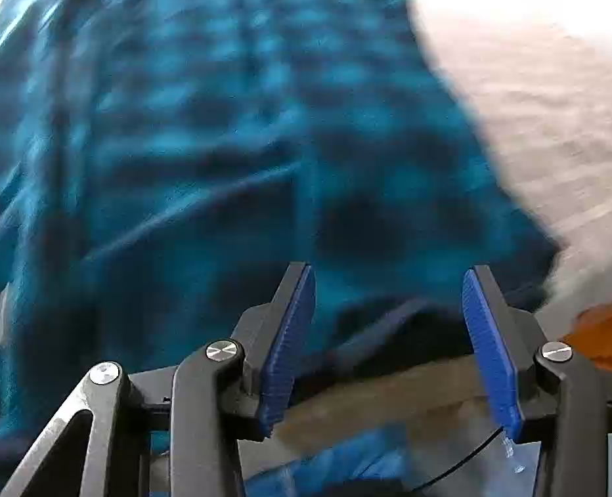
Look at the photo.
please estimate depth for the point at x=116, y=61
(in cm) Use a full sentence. The estimated depth of the point at x=116, y=61 from the camera is 28.1 cm.
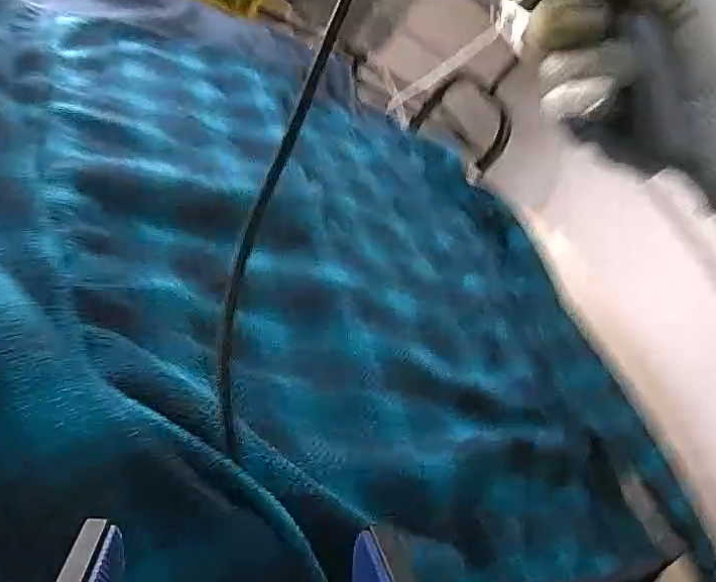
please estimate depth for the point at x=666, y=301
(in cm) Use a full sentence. The estimated depth of the point at x=666, y=301 from the camera is 140.9 cm.
